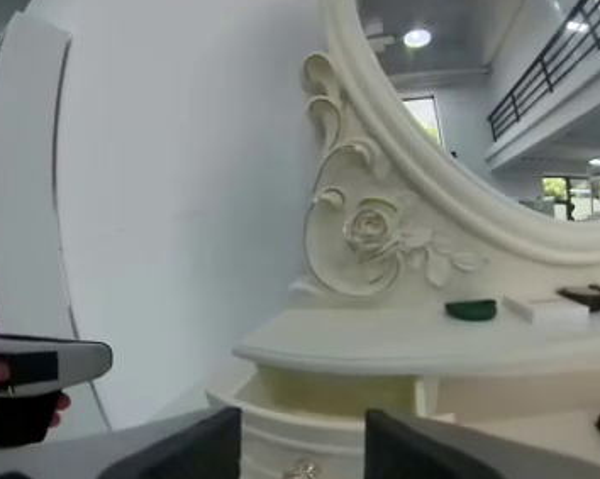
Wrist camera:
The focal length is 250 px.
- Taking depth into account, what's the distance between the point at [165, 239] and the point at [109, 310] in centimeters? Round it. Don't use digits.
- Thirty-two centimetres
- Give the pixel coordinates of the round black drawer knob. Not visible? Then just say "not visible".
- not visible
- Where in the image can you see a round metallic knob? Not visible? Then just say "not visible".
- [302, 478]
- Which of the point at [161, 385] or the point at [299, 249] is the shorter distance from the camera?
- The point at [299, 249]
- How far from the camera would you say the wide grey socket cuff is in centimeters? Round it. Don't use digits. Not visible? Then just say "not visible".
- not visible
